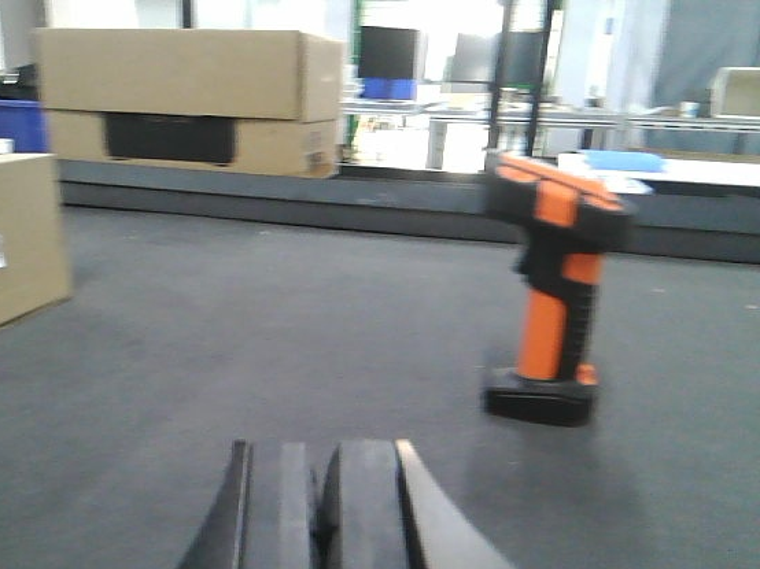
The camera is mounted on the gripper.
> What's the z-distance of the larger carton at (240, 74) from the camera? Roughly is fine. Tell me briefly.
The larger carton at (240, 74) is at a depth of 1.10 metres.
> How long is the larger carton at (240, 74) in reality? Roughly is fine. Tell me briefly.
From one end to the other, the larger carton at (240, 74) is roughly 0.53 metres.
